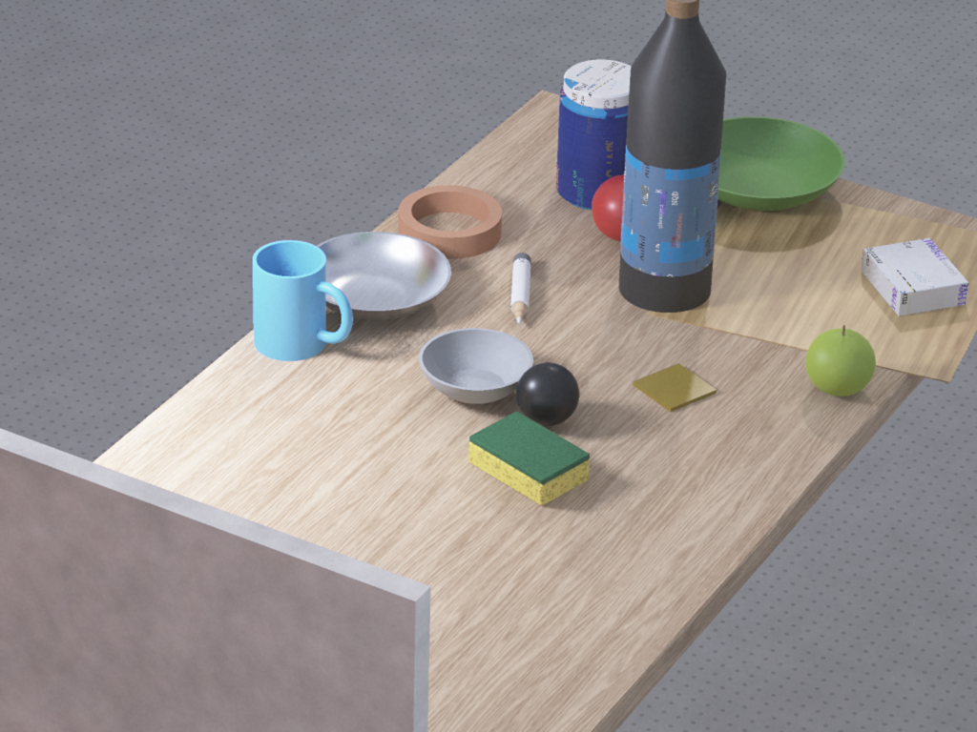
(1) What depth would a depth sensor at the camera report for the bottle located at x=672, y=166? Use a full sentence.
Solution: The bottle located at x=672, y=166 sits 3.17m from the camera.
(2) Tell me the distance between the jar located at x=592, y=129 and the ball located at x=548, y=394. Use a full sentence.
Solution: Measured in 3D, the distance from the jar located at x=592, y=129 to the ball located at x=548, y=394 is 0.40m.
(3) distance from camera to the sponge located at x=529, y=457? Use a full sentence.
Solution: The distance from the camera to the sponge located at x=529, y=457 is 3.00m.
(4) camera to pixel x=414, y=391 distance pls
Use a full sentence.
Solution: The z-distance from the camera to pixel x=414, y=391 is 3.14m.
(5) camera to pixel x=502, y=479 distance pls
Use a full sentence.
Solution: Pixel x=502, y=479 is at a depth of 3.02m.
